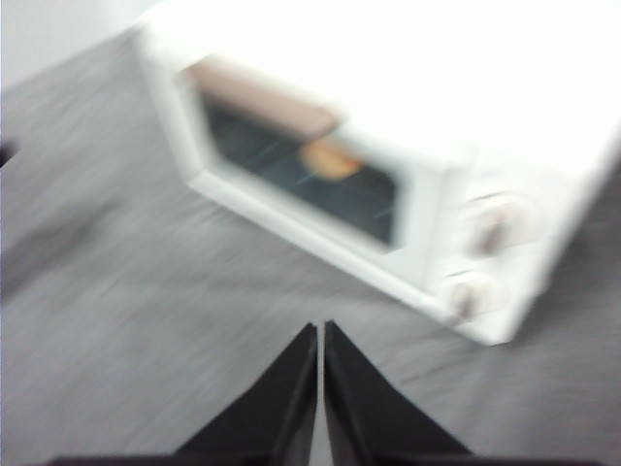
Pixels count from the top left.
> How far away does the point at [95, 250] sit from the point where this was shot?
Roughly 477 millimetres.
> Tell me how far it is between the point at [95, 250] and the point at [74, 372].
Just about 140 millimetres.
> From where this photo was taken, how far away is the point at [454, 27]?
301 millimetres from the camera.
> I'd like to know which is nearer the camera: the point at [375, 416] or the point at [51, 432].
Closer: the point at [375, 416]
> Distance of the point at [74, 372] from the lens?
About 385 millimetres from the camera.
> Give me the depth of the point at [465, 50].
Maybe 280 millimetres.
